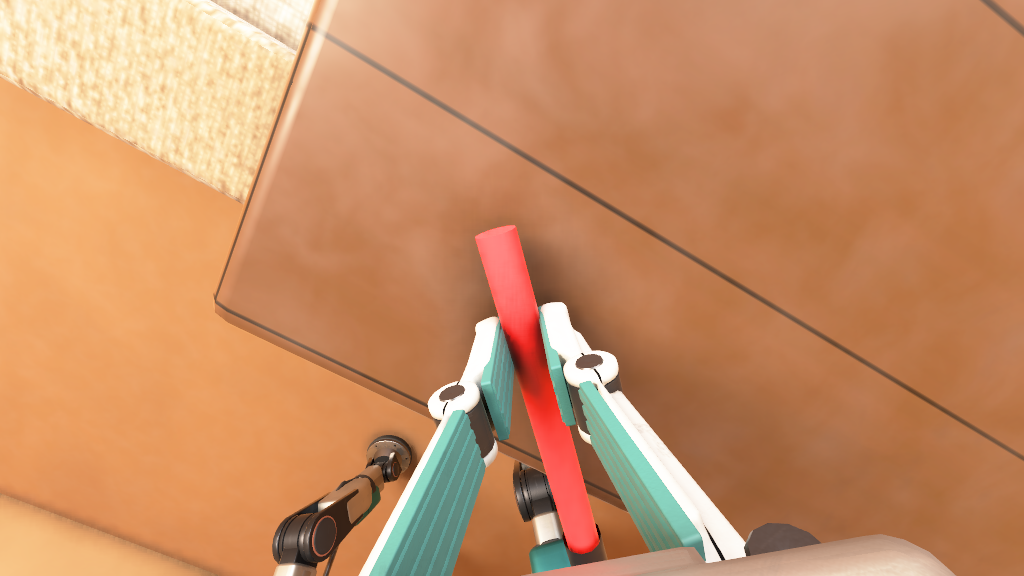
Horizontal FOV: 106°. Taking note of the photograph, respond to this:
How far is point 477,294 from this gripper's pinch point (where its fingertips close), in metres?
0.04

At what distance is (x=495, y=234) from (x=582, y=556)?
17.7cm

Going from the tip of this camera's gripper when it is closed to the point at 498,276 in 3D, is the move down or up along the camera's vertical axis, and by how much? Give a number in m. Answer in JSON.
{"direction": "up", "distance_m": 0.032}

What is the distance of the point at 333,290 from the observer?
0.20 meters

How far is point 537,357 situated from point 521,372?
11 mm

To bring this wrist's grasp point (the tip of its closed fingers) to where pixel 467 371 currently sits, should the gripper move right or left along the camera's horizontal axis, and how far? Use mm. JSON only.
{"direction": "left", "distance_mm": 22}

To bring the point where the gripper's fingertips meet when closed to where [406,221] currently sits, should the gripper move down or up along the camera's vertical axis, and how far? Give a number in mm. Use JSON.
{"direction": "up", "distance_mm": 58}

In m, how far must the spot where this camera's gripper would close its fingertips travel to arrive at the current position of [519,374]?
0.01

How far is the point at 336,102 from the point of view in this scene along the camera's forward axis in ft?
0.55

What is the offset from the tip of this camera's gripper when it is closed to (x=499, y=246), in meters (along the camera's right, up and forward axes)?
(-0.011, 0.044, -0.014)

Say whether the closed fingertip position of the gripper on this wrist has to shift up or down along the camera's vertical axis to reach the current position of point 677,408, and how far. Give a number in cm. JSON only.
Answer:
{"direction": "down", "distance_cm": 3.9}

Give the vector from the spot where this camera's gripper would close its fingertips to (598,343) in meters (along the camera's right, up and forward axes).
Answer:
(0.039, -0.002, 0.033)

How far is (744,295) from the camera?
0.636 feet

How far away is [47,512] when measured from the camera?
93.4 centimetres

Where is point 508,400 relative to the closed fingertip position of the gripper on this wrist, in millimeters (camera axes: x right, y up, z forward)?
(-8, -16, -20)

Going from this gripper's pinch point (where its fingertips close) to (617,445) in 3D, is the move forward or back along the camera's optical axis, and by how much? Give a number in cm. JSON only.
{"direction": "back", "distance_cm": 8.1}

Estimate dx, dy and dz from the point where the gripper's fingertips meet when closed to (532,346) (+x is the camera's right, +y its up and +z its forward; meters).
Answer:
(0.003, 0.002, 0.000)

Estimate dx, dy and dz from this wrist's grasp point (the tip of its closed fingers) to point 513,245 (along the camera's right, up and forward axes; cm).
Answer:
(-0.6, 4.4, -1.2)

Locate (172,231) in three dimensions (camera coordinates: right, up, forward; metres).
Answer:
(-0.622, 0.103, 0.717)
